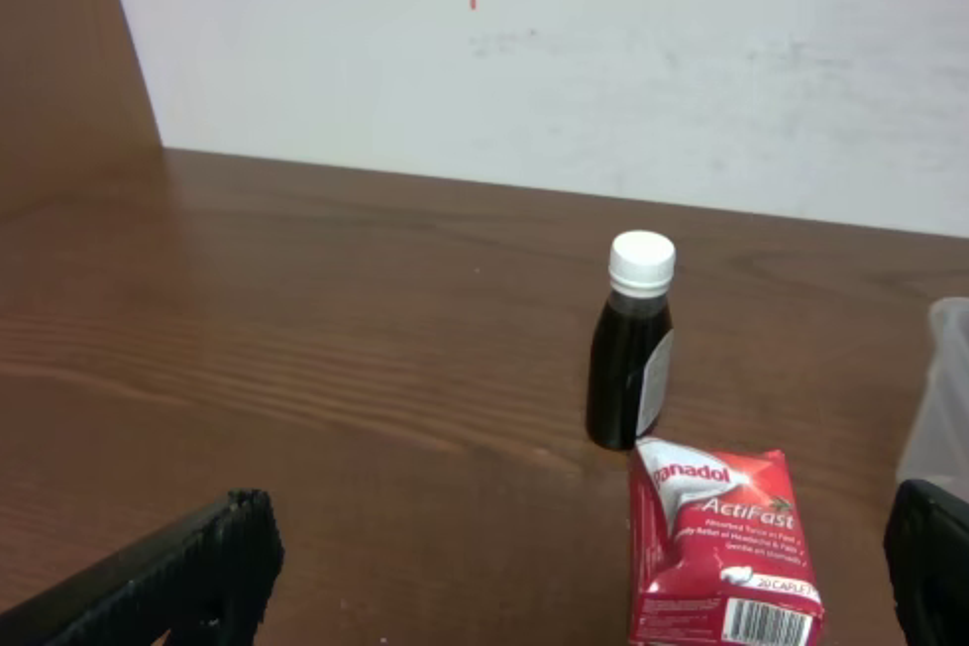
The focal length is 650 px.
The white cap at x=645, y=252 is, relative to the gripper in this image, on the right.
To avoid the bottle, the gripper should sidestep left.
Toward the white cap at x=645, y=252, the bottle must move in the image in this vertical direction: up.
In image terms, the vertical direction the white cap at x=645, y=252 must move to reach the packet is down.
